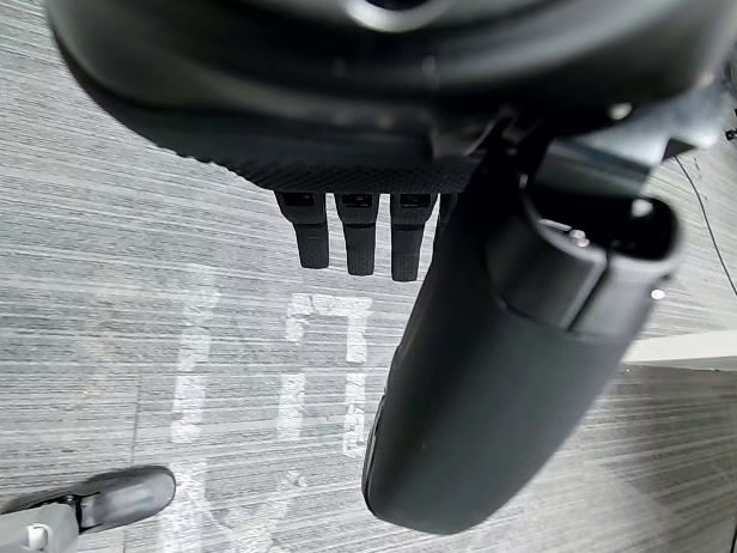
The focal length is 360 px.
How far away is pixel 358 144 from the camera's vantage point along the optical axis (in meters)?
0.05

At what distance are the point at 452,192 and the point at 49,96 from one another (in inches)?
27.97

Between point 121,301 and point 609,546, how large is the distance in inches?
45.42

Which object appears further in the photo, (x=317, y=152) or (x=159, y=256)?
(x=159, y=256)

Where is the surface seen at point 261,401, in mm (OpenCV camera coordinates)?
(-172, 202, 569)

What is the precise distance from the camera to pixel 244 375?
0.57 m

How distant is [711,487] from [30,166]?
1.85m

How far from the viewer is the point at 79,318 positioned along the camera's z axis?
490 mm

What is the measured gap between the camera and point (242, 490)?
530 millimetres

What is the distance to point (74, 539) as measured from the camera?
40.0 centimetres

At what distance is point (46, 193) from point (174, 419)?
359 mm

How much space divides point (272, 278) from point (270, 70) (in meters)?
0.59

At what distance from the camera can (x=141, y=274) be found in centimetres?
53.2

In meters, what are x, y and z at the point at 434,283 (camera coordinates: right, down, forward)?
(0.012, 0.001, 0.061)

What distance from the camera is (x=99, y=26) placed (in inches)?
1.74

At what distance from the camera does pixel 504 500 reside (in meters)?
0.07

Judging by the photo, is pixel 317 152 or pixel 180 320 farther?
pixel 180 320

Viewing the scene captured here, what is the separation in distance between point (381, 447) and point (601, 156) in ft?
0.22

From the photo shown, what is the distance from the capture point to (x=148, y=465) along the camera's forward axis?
48.7cm

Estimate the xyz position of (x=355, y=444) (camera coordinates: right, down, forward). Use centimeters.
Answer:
(-2.2, 29.9, 61.6)
